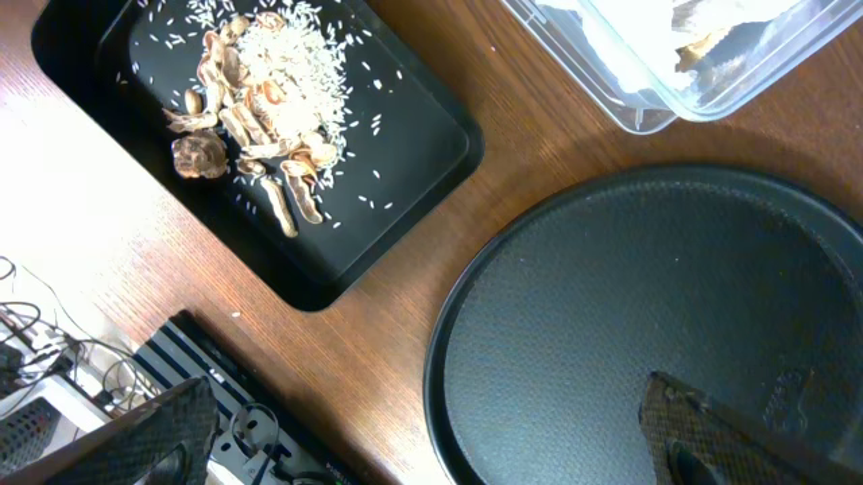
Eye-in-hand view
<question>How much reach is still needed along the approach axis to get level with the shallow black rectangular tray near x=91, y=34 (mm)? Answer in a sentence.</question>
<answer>Depth-wise, along the approach, the shallow black rectangular tray near x=91, y=34 lies in front of the fingers by 280 mm.</answer>
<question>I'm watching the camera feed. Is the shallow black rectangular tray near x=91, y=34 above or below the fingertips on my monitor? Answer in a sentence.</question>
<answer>In the photo, the shallow black rectangular tray near x=91, y=34 is above the fingertips.</answer>
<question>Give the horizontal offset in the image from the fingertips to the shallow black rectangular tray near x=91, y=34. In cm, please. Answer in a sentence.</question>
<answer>The lateral move that lines the hand up with the shallow black rectangular tray near x=91, y=34 is 25.0 cm to the left.</answer>
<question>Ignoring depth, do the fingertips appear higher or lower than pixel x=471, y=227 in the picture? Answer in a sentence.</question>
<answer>The fingertips are lower in the picture.</answer>
